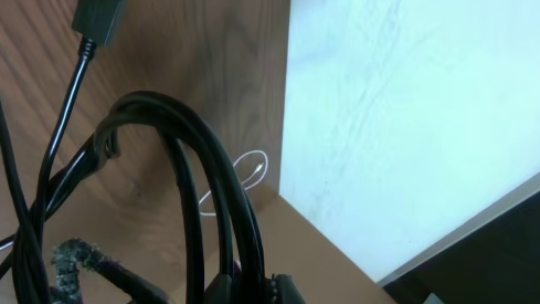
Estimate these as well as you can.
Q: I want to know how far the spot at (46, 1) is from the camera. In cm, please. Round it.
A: 26 cm from the camera.
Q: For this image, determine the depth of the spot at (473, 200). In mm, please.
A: Maybe 480 mm.
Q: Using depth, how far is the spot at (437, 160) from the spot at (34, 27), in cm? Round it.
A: Roughly 47 cm.
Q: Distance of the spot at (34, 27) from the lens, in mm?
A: 267 mm from the camera.
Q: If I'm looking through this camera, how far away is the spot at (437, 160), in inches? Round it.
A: The camera is 19 in from the spot at (437, 160).
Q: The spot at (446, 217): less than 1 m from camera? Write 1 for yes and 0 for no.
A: 1
